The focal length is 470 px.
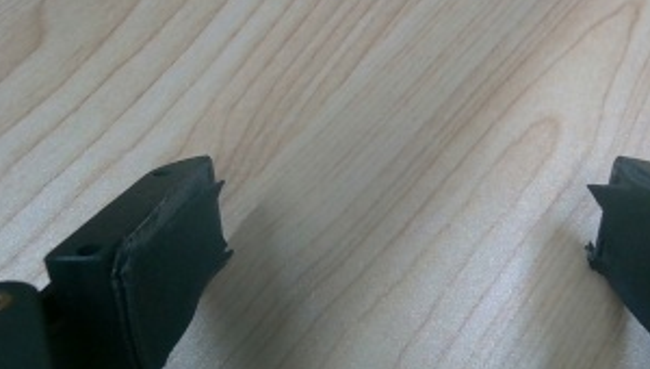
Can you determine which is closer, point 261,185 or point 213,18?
point 261,185

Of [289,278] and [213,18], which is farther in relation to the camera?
[213,18]

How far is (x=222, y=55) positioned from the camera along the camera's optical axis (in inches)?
5.14

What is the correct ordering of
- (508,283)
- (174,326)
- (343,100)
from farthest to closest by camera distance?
(343,100) → (508,283) → (174,326)

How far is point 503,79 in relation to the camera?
121 mm

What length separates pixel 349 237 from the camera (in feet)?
0.351

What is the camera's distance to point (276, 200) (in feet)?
0.368

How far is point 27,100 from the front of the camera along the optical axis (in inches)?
5.09

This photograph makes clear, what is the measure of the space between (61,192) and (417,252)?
0.277 feet

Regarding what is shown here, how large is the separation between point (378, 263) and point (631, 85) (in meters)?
0.083

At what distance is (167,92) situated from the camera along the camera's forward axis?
127 mm

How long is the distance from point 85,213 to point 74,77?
4.0 centimetres

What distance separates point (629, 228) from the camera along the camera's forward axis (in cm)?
7.9

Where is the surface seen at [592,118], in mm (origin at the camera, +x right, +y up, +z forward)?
(69, 17, 114)

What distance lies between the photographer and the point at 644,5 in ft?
0.416

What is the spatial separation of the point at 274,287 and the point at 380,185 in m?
0.034

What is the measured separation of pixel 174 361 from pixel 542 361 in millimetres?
77

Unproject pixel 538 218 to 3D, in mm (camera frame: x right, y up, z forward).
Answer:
(50, -8, 105)

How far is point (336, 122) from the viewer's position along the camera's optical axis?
0.392 feet

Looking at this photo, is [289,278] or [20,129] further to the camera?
[20,129]

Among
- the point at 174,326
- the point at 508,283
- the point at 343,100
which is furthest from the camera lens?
the point at 343,100

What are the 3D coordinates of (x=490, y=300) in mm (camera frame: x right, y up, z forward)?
(36, -25, 98)
